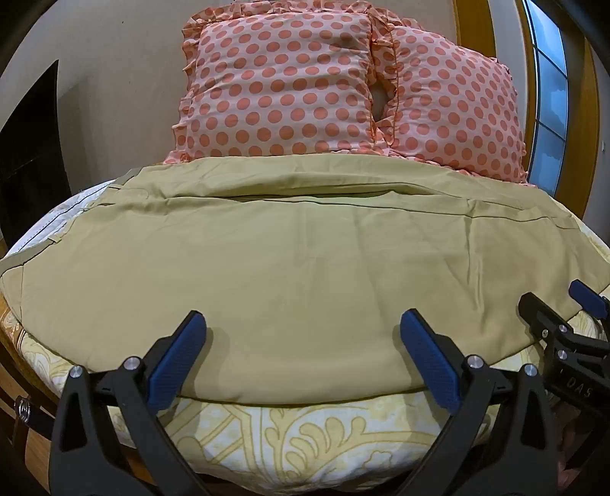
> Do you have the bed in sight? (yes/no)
yes
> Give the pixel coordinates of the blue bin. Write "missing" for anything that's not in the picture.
missing
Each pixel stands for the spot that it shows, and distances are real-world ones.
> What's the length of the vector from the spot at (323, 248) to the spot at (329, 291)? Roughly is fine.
42mm
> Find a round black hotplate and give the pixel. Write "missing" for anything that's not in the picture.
missing
